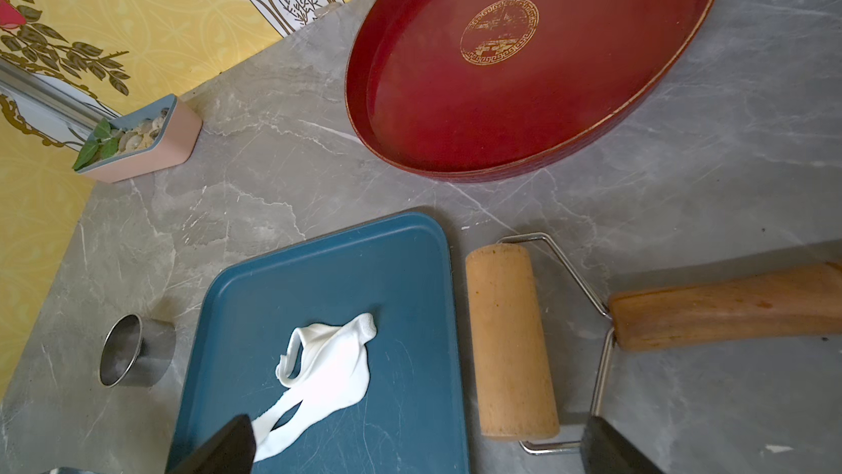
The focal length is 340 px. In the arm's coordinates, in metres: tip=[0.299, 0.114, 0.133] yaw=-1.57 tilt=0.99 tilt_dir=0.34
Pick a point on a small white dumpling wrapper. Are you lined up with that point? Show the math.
Small white dumpling wrapper: at (328, 386)
Where the gripper would land if lowered vertically: (495, 427)
Offset right in the image ≈ -0.127 m
Offset up in the image ≈ 0.022 m
Image right, in the arm's axes = (cos(yaw), sin(yaw)) = (cos(-1.57), sin(-1.57)) = (0.001, -1.000)
Image up, in the arm's axes = (-sin(yaw), cos(yaw)) = (1.000, 0.001)
Move = offset right × image right + offset up × image up = -0.127 × (0.001, -1.000) + 0.022 × (1.000, 0.001) = (0.022, 0.127) m
Goal = tip + move = (0.299, 0.114) + (0.022, 0.127) = (0.321, 0.241) m
Distance to move = √(0.022² + 0.127²) = 0.129 m
Lined up (within 0.02 m)? 0.129 ≥ 0.02, so no
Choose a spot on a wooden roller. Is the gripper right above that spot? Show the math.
Wooden roller: at (507, 350)
Where the gripper would land if lowered vertically: (495, 427)
Offset right in the image ≈ 0.010 m
Offset up in the image ≈ 0.033 m
Image right, in the arm's axes = (cos(yaw), sin(yaw)) = (cos(-1.57), sin(-1.57)) = (0.001, -1.000)
Image up, in the arm's axes = (-sin(yaw), cos(yaw)) = (1.000, 0.001)
Move = offset right × image right + offset up × image up = 0.010 × (0.001, -1.000) + 0.033 × (1.000, 0.001) = (0.033, -0.010) m
Goal = tip + move = (0.299, 0.114) + (0.033, -0.010) = (0.332, 0.104) m
Distance to move = √(0.033² + (-0.010)²) = 0.034 m
Lined up (within 0.02 m)? 0.034 ≥ 0.02, so no
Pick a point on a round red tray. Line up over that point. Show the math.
Round red tray: at (520, 36)
Where the gripper would land if lowered vertically: (495, 427)
Offset right in the image ≈ 0.042 m
Offset up in the image ≈ 0.279 m
Image right, in the arm's axes = (cos(yaw), sin(yaw)) = (cos(-1.57), sin(-1.57)) = (0.001, -1.000)
Image up, in the arm's axes = (-sin(yaw), cos(yaw)) = (1.000, 0.001)
Move = offset right × image right + offset up × image up = 0.042 × (0.001, -1.000) + 0.279 × (1.000, 0.001) = (0.279, -0.042) m
Goal = tip + move = (0.299, 0.114) + (0.279, -0.042) = (0.578, 0.072) m
Distance to move = √(0.279² + (-0.042)²) = 0.282 m
Lined up to begin with (within 0.02 m)? 0.282 ≥ 0.02, so no
